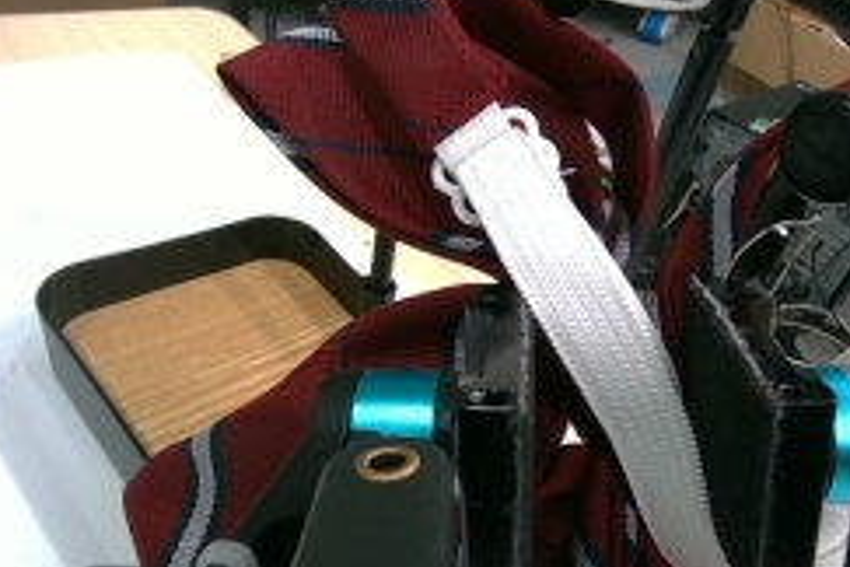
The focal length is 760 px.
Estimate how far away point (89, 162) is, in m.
0.341
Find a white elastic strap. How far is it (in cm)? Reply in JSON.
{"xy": [564, 271], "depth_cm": 9.4}
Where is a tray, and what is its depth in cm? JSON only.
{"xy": [183, 320], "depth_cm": 27.4}
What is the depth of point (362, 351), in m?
0.113
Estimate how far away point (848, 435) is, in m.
0.079
